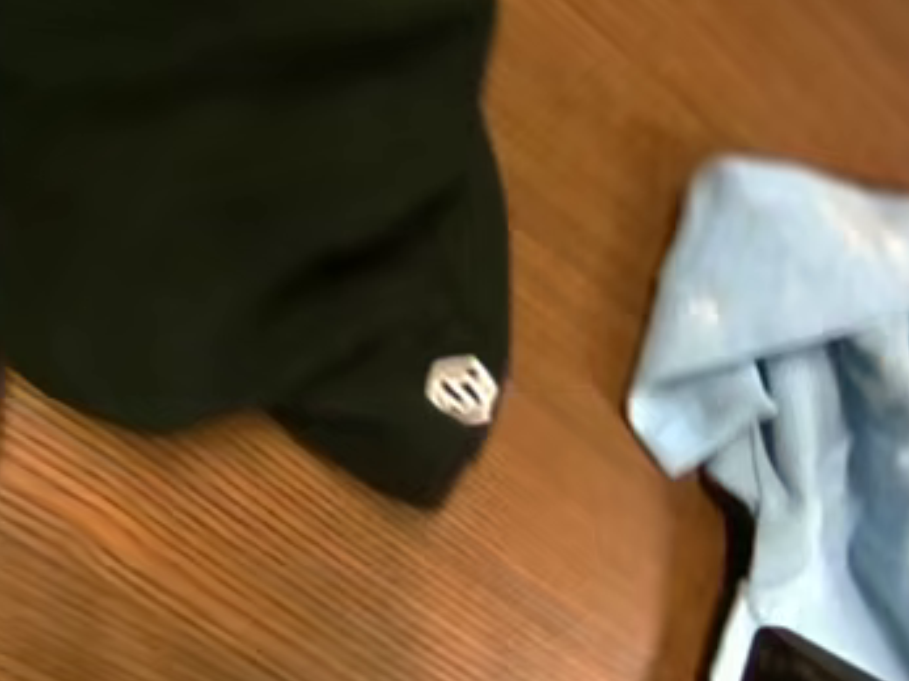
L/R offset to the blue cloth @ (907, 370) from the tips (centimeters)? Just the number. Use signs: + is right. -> +17.4
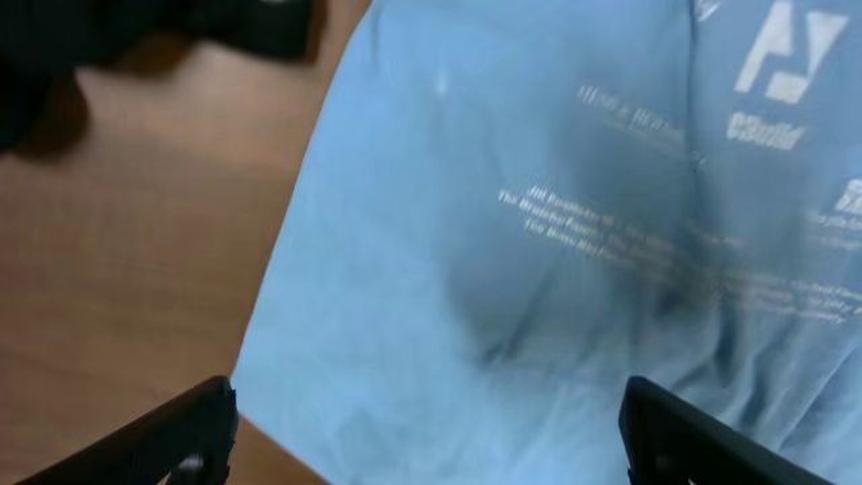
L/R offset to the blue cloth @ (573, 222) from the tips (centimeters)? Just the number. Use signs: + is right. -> +7.7
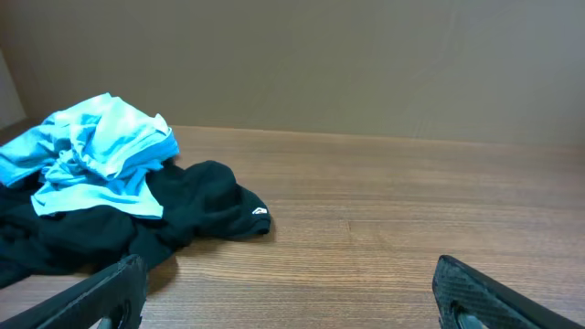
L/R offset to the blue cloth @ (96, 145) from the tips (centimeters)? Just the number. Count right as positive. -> -22.5
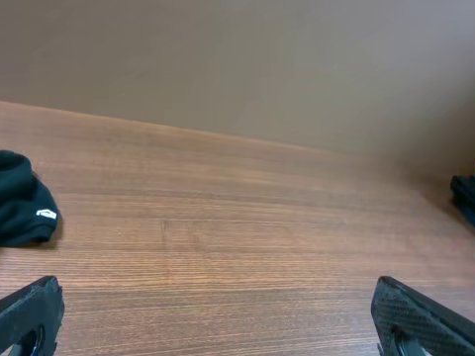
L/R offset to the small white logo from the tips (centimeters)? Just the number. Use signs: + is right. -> -17.2
